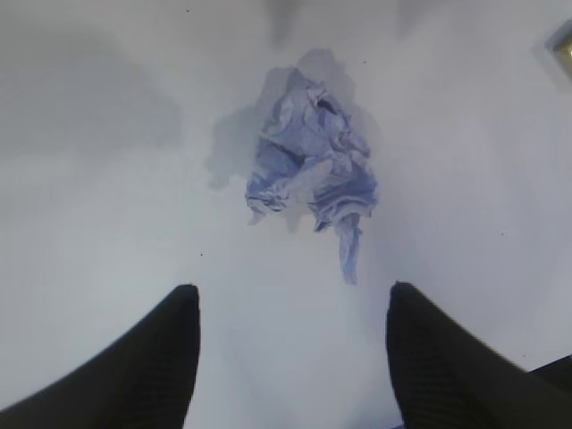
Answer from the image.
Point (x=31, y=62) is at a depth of 0.21m.
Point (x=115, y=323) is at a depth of 0.26m.
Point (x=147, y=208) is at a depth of 0.24m.
